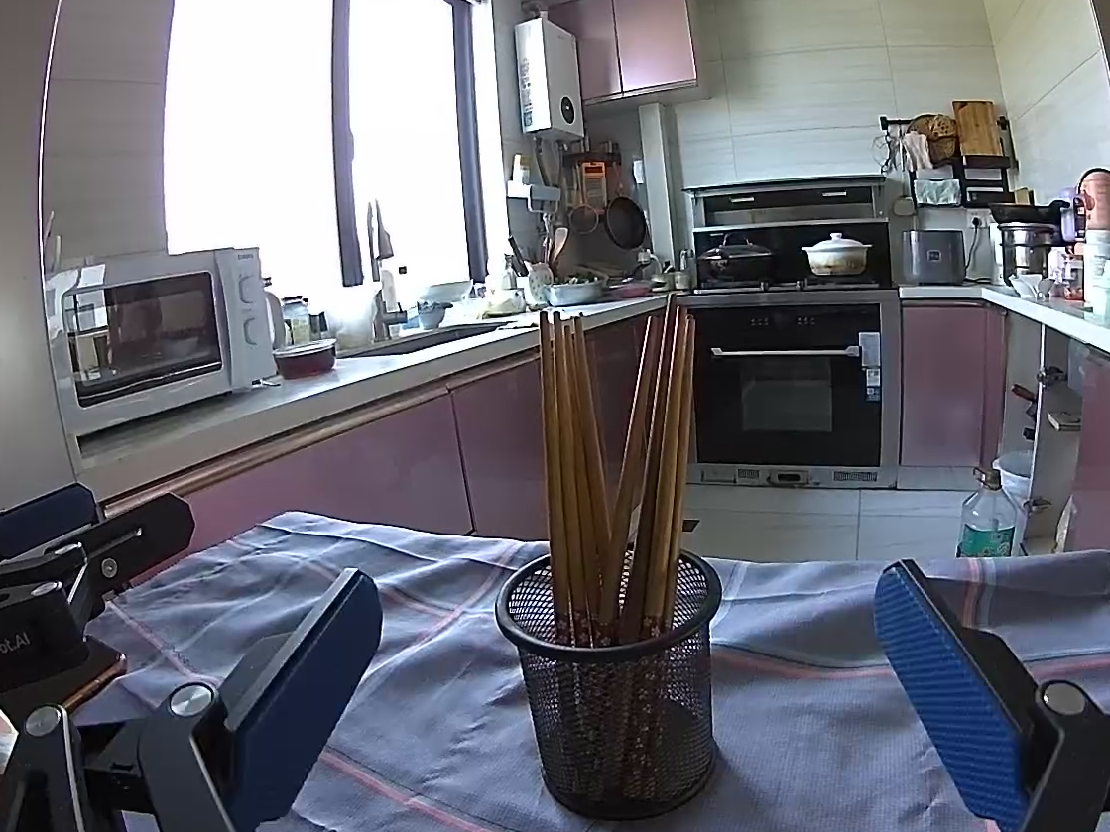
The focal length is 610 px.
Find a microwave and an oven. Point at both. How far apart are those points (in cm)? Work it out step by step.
Microwave: at (144, 333), depth: about 72.4 cm
Oven: at (795, 374), depth: about 227.7 cm
Difference across the image: about 139.8 cm
Depth difference = 227.7 - 72.4 = 155.3 cm
Straight-line distance = sqrt(difference across the image^2 + depth difference^2) = sqrt(139.8^2 + 155.3^2) = 209.0 cm
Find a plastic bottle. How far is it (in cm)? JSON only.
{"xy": [987, 513], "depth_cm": 144.6}
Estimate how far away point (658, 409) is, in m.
0.277
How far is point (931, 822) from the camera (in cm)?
18.2
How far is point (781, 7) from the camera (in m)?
2.359
